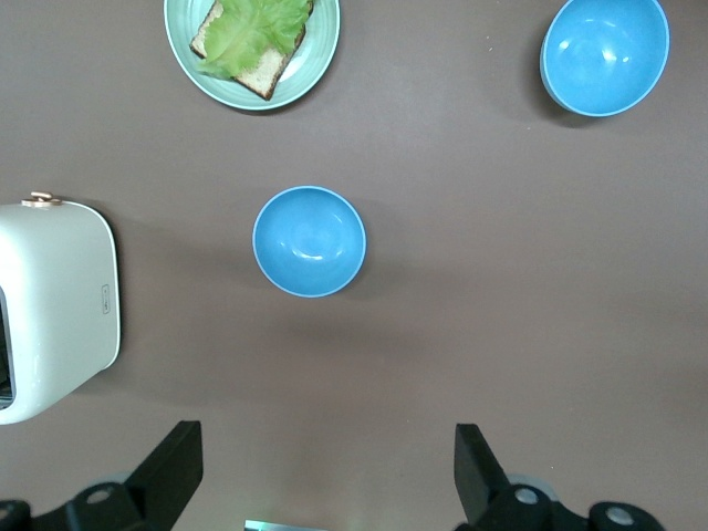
### The white toaster would linger in the frame longest under a pan in which direction, right or left?
left

### To centre the white toaster, which direction would be productive to pan, left or right?
left

